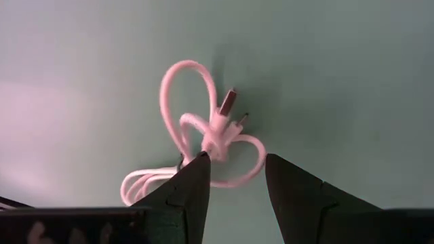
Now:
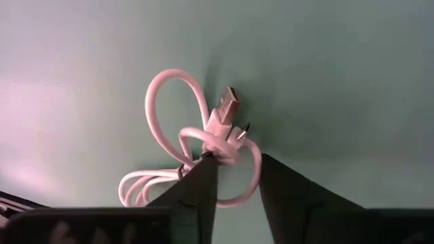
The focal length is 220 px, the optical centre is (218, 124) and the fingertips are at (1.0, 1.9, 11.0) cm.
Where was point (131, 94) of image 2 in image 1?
[140, 92]
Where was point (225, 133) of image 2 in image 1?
[223, 124]
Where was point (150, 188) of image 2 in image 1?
[149, 186]
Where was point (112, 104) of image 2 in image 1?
[120, 103]
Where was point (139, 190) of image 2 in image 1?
[138, 189]
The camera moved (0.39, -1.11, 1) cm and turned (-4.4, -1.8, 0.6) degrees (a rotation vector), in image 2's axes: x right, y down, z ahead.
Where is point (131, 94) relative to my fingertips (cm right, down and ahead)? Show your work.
In image 1: (140, 92)
Lens distortion: small
With the camera's turn undone = (140, 92) rotated by (4.4, 1.8, -0.6) degrees = (146, 76)
Disparity in y = 76 - 94 = -18 px
Pixels from centre = 76 - 124 = -48 px
Depth = (focal length · move down - pixels from centre · move ahead) / disparity = (220 · (-1.11) - (-48) · 1) / (-18) = (-244.2 - (-48)) / (-18) = -196.2 / (-18) = 10.9 cm
Right of the camera = (x - centre x) · depth / focal length = (131 - 218) · 10.9 / 220 = -4.3 cm
Down from the camera = (y - centre y) · depth / focal length = (94 - 124) · 10.9 / 220 = -1.5 cm
From the fingertips = (right, down, depth) - fingertips = (-4.3, -1.5, 10.9) - (1.0, 1.9, 11.0) = (-5.3, -3.4, -0.1) cm
Between the fingers? no
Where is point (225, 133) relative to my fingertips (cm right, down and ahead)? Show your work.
In image 1: (223, 124)
Lens distortion: small
With the camera's turn undone = (223, 124) rotated by (4.4, 1.8, -0.6) degrees = (230, 107)
Disparity in y = 107 - 133 = -26 px
Pixels from centre = 107 - 124 = -17 px
Depth = (focal length · move down - pixels from centre · move ahead) / disparity = (220 · (-1.11) - (-17) · 1) / (-26) = (-244.2 - (-17)) / (-26) = -227.2 / (-26) = 8.7 cm
Right of the camera = (x - centre x) · depth / focal length = (225 - 218) · 8.7 / 220 = 0.3 cm
Down from the camera = (y - centre y) · depth / focal length = (133 - 124) · 8.7 / 220 = 0.4 cm
From the fingertips = (right, down, depth) - fingertips = (0.3, 0.4, 8.7) - (1.0, 1.9, 11.0) = (-0.7, -1.5, -2.3) cm
Between the fingers? no
